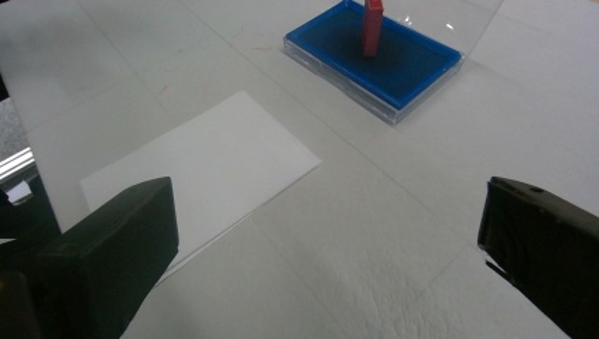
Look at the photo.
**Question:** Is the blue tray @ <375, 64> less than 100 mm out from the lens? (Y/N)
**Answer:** N

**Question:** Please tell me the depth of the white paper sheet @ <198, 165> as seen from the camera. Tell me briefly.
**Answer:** The white paper sheet @ <198, 165> appears at a camera distance of 234 mm.

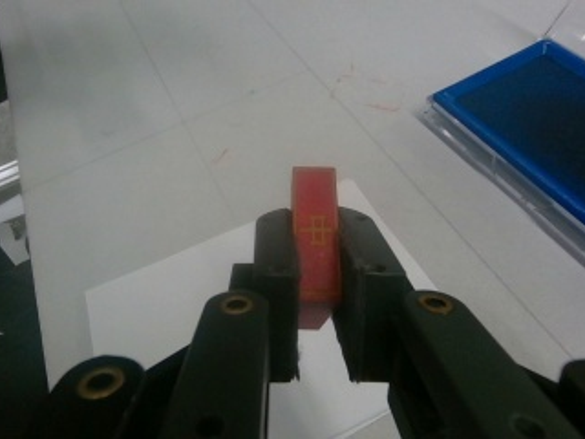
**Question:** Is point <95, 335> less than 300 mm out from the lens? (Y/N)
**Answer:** Y

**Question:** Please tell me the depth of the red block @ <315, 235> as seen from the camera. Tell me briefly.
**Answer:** The red block @ <315, 235> appears at a camera distance of 95 mm.

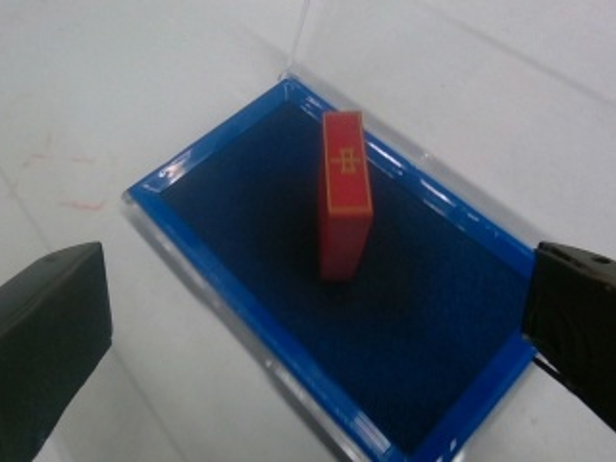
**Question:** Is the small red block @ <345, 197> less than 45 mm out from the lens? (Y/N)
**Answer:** N

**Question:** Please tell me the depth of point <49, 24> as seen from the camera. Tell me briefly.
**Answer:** Point <49, 24> appears at a camera distance of 217 mm.

